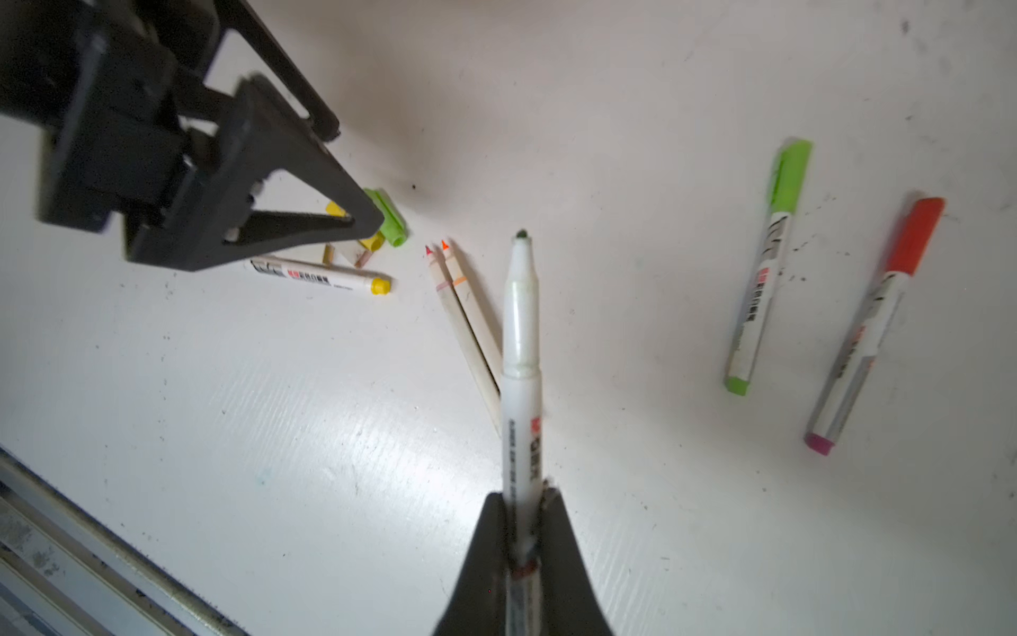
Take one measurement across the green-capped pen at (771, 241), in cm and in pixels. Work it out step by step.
Real span ≈ 14.2 cm
Endpoints: (736, 394), (796, 139)
Apparent span = √((796 - 736)² + (394 - 139)²) = 262 px
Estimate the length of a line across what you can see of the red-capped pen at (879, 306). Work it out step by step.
Real span ≈ 14.2 cm
Endpoints: (814, 450), (930, 198)
Apparent span = √((930 - 814)² + (450 - 198)²) = 277 px
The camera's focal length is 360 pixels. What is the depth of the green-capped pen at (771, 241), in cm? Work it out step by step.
Depth = focal length · real span / apparent span = 360 · 14.2 / 262 = 19.5 cm
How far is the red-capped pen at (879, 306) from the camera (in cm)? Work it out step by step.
Depth = focal length · real span / apparent span = 360 · 14.2 / 277 = 18.5 cm
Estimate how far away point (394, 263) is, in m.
0.24
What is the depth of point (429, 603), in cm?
21.0
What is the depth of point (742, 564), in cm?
19.3
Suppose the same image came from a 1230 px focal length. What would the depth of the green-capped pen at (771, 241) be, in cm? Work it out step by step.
Depth = focal length · real span / apparent span = 1230 · 14.2 / 262 = 66.7 cm
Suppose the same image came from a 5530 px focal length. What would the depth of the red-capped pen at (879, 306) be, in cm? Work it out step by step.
Depth = focal length · real span / apparent span = 5530 · 14.2 / 277 = 283.5 cm
